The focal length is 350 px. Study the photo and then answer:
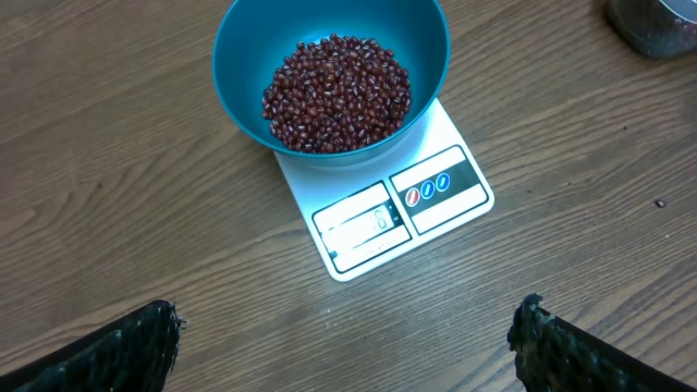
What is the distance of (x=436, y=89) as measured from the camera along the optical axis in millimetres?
228

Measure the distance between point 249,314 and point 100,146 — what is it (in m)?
0.235

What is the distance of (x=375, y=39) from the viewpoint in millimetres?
314

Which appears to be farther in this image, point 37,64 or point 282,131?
point 37,64

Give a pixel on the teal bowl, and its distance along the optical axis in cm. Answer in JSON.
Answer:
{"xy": [241, 65], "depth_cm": 27.6}

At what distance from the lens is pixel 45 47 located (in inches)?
15.84

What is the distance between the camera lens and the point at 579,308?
0.917 feet

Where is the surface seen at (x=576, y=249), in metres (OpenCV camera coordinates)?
(0.189, 0.044, 0.292)

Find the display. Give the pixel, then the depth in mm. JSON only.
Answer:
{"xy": [365, 221], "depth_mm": 295}

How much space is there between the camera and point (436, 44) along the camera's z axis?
25.7 cm

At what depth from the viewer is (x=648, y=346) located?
0.268m

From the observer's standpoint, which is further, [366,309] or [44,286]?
[44,286]

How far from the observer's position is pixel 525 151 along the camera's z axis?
320 millimetres

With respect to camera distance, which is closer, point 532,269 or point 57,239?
point 532,269

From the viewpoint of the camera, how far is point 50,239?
1.097 feet

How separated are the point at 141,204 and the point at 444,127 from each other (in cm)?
29.2

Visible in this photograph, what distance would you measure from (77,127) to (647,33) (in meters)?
0.559

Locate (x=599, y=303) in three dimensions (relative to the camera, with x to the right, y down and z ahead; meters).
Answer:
(0.200, 0.085, 0.280)

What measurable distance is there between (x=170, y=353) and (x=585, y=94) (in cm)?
38.5
